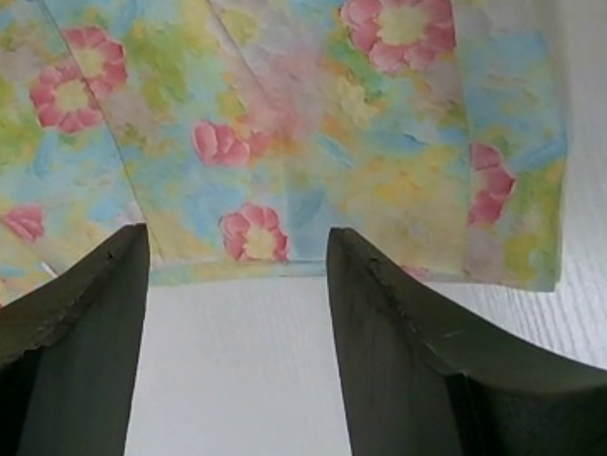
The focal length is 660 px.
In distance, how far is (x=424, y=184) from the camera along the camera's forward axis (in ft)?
1.058

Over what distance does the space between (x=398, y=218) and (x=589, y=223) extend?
0.084m

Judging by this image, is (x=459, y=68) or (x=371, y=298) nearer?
(x=371, y=298)

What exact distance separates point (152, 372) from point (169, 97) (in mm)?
173

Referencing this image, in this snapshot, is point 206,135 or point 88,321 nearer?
point 88,321

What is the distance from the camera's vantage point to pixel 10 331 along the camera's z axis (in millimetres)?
88

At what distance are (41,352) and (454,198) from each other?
0.259 meters

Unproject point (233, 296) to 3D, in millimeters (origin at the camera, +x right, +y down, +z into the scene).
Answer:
(-42, 38, 382)

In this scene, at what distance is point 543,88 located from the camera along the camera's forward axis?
0.278 metres

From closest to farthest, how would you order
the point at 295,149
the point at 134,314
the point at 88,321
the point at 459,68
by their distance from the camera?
the point at 88,321 → the point at 134,314 → the point at 459,68 → the point at 295,149

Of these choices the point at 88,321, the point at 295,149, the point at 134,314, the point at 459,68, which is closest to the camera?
the point at 88,321

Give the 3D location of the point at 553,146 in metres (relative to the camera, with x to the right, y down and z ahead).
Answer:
(0.105, -0.036, 0.290)

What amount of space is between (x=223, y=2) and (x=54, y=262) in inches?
8.20

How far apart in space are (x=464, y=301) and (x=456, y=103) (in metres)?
0.096

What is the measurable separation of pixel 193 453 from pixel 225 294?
4.06 inches

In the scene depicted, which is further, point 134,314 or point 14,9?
point 14,9

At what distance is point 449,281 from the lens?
0.328 m

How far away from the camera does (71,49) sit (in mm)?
346

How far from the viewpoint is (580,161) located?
0.299 m

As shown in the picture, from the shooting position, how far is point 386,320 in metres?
0.108

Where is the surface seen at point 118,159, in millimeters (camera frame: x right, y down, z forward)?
(-111, -41, 376)

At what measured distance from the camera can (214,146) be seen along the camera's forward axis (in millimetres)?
366

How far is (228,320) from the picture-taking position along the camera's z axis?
1.265 ft
